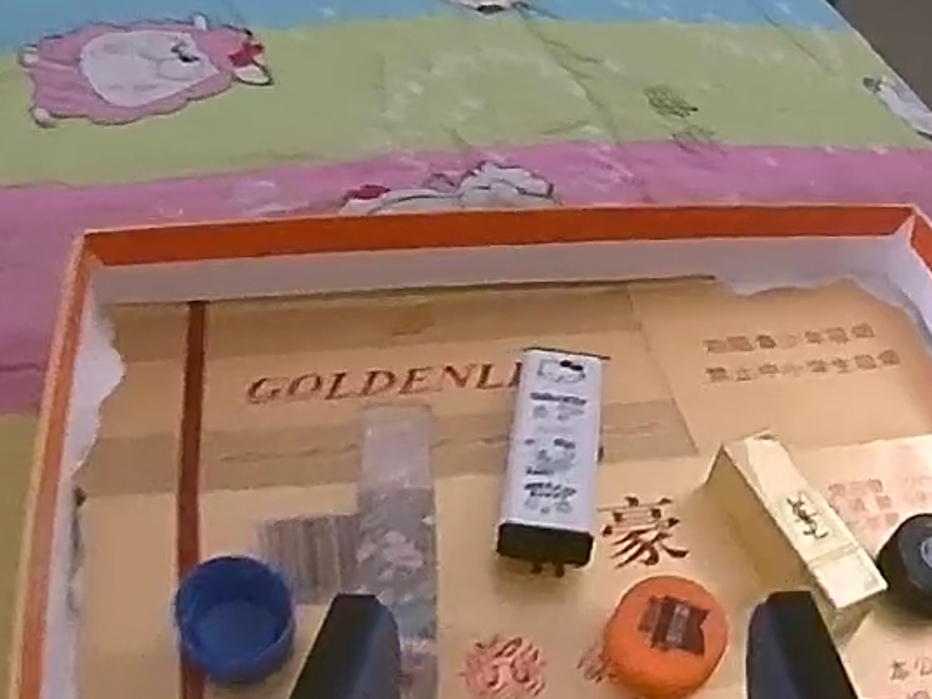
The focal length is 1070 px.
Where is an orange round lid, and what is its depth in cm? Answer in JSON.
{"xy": [665, 633], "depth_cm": 26.0}
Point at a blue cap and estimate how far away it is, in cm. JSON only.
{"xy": [230, 609], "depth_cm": 24.8}
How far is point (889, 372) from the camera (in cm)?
36.2
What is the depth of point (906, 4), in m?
2.027
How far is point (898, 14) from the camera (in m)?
1.971
